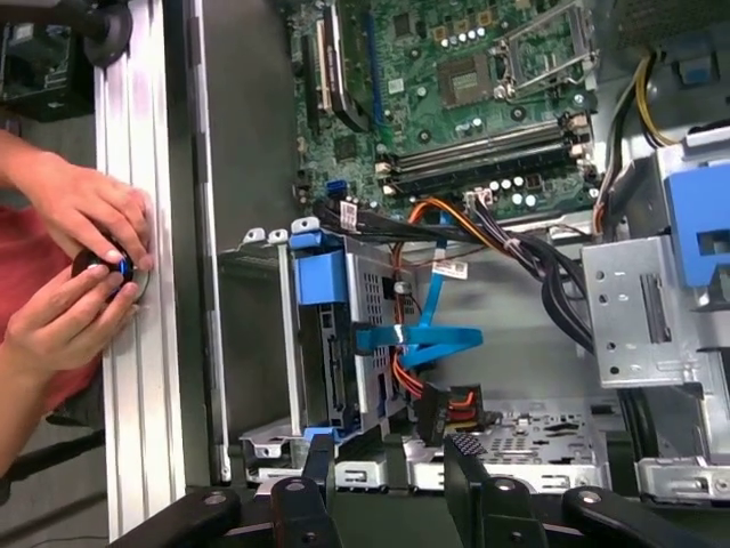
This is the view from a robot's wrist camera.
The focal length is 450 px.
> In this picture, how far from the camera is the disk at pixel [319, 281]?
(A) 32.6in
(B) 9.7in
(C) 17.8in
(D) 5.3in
(B)
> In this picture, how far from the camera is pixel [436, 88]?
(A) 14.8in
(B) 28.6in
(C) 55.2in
(A)
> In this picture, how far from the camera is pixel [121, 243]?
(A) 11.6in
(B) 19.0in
(B)
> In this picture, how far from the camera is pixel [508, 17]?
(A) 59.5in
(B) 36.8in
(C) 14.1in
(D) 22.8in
(C)
